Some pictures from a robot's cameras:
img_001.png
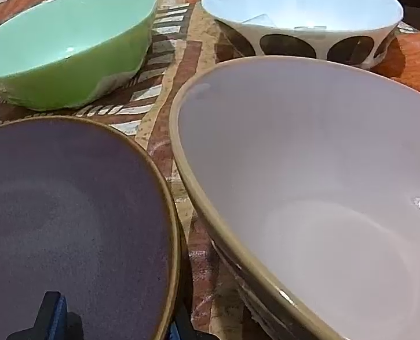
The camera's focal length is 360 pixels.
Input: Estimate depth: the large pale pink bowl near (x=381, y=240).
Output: ~13 cm.
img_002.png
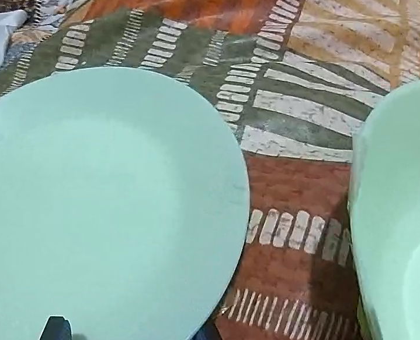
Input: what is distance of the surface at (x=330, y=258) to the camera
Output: ~12 cm.
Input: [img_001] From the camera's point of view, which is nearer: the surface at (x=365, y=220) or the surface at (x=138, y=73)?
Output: The surface at (x=365, y=220).
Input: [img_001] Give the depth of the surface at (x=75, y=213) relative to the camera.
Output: ~14 cm.
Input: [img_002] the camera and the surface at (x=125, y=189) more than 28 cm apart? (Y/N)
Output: N.
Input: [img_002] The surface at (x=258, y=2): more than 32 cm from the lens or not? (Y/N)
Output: N.
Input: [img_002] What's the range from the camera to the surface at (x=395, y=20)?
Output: ~24 cm.
